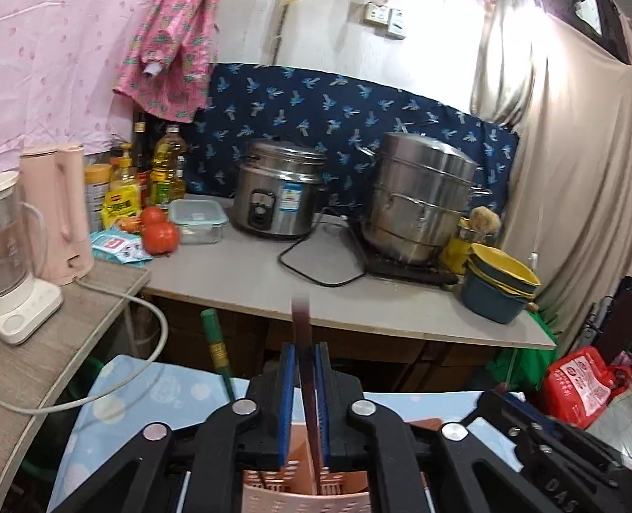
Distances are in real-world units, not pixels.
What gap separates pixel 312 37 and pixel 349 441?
120.9cm

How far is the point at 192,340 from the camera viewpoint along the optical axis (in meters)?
0.680

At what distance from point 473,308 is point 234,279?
0.608 m

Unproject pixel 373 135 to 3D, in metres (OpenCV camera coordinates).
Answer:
(0.202, -0.427, 0.954)

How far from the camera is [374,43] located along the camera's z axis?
900 millimetres

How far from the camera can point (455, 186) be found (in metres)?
0.656

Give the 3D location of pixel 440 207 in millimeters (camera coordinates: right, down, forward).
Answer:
(308, -124, 674)

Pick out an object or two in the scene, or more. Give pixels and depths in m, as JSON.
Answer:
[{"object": "pink basket", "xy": [305, 508], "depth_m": 0.170}]

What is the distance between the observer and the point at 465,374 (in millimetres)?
820

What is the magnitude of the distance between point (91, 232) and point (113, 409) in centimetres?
51.5

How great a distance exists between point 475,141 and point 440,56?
394 mm

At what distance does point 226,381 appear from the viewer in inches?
7.00

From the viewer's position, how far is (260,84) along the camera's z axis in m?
0.867

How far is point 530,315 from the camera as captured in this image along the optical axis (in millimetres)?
763

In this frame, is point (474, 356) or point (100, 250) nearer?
point (100, 250)

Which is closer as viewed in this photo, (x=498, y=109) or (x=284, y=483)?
(x=284, y=483)

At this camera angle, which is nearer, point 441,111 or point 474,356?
point 474,356

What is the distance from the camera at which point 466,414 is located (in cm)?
40.0
